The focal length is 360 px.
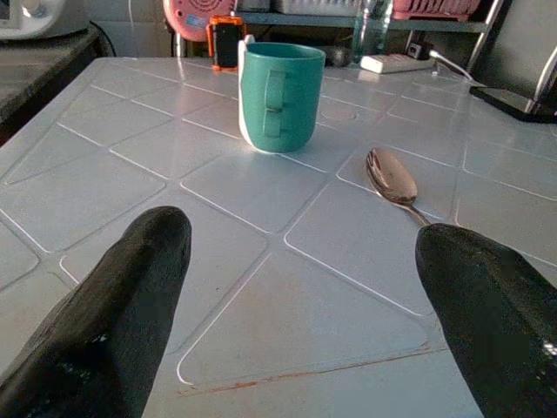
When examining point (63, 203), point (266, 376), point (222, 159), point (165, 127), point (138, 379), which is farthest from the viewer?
point (165, 127)

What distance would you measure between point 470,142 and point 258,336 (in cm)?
36.9

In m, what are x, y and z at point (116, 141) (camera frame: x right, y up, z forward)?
(-0.166, 0.067, 0.353)

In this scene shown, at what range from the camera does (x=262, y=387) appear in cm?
15.5

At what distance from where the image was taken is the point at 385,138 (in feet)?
1.344

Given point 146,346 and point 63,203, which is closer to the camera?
point 146,346

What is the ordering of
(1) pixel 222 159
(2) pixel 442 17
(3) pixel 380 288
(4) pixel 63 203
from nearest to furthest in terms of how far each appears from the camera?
(3) pixel 380 288, (4) pixel 63 203, (1) pixel 222 159, (2) pixel 442 17

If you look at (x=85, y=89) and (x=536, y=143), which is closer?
(x=536, y=143)

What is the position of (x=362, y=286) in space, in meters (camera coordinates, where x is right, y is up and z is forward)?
(0.048, -0.046, 0.210)

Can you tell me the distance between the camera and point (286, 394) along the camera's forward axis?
0.503ft

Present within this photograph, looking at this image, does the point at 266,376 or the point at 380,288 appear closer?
the point at 266,376

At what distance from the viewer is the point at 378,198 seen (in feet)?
0.965

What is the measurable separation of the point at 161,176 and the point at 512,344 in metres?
0.283

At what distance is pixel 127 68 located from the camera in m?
0.605

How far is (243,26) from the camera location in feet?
2.002

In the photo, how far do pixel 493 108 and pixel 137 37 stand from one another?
0.846 m

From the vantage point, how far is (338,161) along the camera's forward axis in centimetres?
34.6

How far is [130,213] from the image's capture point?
9.94 inches

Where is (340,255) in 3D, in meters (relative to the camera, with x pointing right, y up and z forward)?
(0.038, -0.031, 0.232)

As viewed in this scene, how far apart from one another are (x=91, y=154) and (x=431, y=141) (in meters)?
0.361

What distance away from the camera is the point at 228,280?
20.6 cm

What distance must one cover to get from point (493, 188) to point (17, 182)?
0.408 metres

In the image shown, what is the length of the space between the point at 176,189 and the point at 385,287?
0.576 ft
